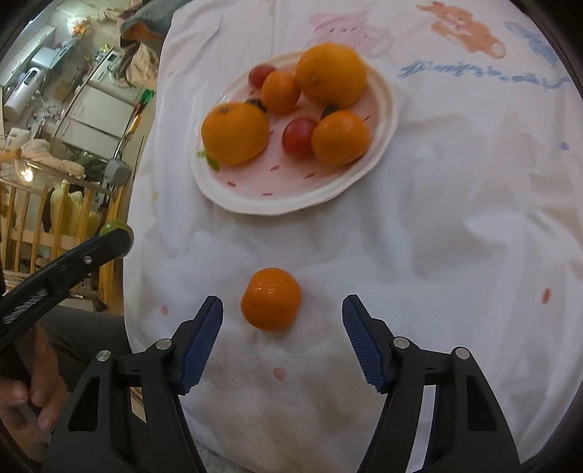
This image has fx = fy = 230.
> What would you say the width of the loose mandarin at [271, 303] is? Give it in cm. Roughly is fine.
4 centimeters or so.
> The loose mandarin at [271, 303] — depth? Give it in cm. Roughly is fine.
Roughly 14 centimeters.
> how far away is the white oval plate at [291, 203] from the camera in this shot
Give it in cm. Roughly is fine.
15 centimeters or so.
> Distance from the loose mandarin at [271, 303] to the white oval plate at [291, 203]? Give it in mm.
Looks like 68 millimeters.
